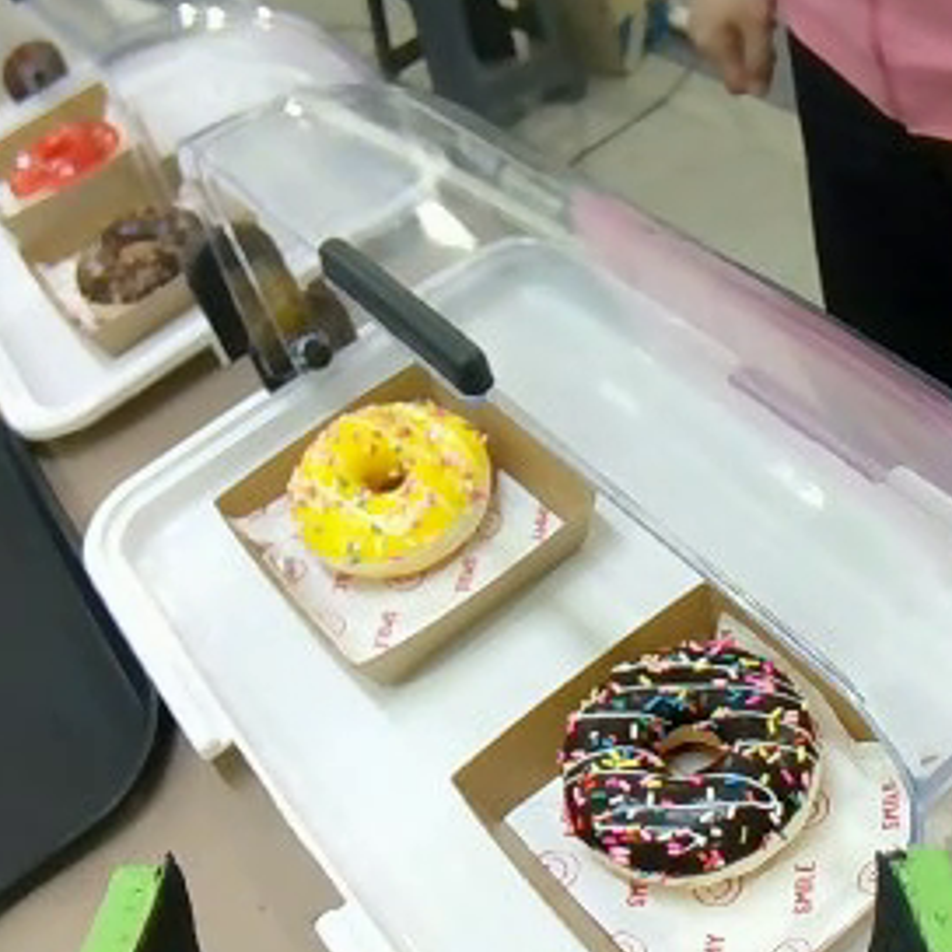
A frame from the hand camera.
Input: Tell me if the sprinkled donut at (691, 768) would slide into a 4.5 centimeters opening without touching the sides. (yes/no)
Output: No
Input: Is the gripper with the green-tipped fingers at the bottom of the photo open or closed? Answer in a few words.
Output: It is open.
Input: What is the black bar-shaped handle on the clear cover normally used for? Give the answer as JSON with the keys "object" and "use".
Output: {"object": "black handle", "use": "lifting or opening the cover"}
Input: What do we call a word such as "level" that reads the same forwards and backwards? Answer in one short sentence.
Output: It is called a palindrome.
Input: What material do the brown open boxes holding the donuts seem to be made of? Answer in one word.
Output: Cardboard
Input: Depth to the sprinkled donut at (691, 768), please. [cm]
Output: 43.7 centimeters
